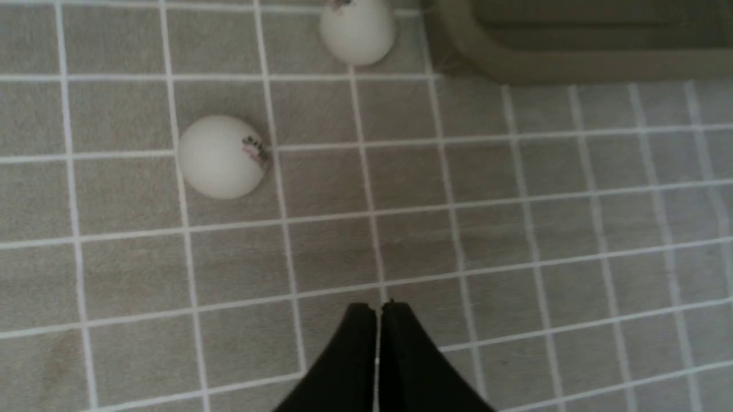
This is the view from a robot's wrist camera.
Question: How much distance separates the camera from the point at (315, 224)? Tell me briefly.
Answer: Maybe 26.7 centimeters.

Question: How much distance separates the camera from the point at (411, 95)? Tell me briefly.
Answer: Maybe 28.9 centimeters.

Question: How much distance separates the camera from the point at (485, 222)? Tell me briefly.
Answer: Maybe 29.4 centimeters.

Question: How much distance separates the camera from the point at (287, 19)? Tell me briefly.
Answer: Maybe 27.6 centimeters.

Question: How much distance separates the camera from the point at (305, 339)? Tell me briefly.
Answer: Maybe 26.0 centimeters.

Question: How much distance separates the camera from the point at (220, 73)? Tell me briefly.
Answer: Maybe 26.2 centimeters.

